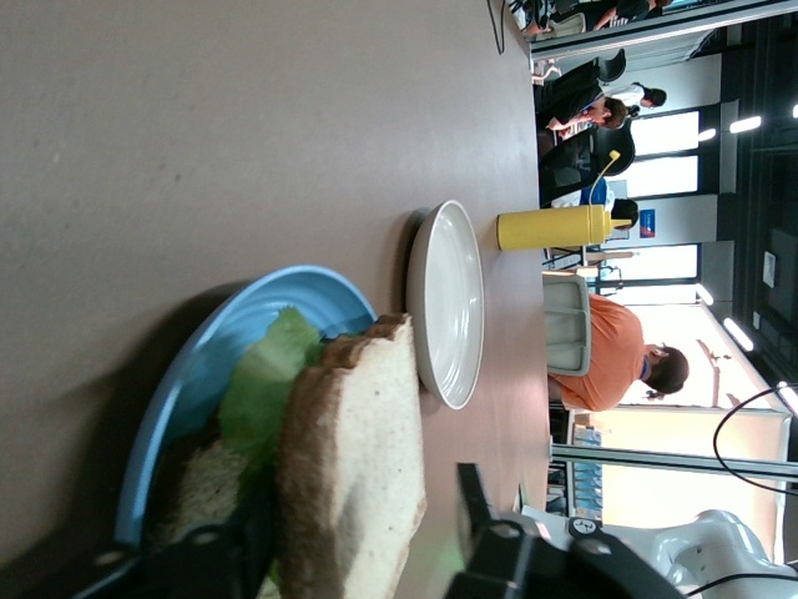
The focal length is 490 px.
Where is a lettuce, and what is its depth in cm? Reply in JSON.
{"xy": [268, 383], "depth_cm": 16.9}
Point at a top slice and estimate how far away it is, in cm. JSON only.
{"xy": [350, 479], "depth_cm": 14.4}
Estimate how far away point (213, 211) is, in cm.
21.0
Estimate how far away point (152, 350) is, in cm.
17.9
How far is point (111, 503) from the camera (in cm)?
16.2
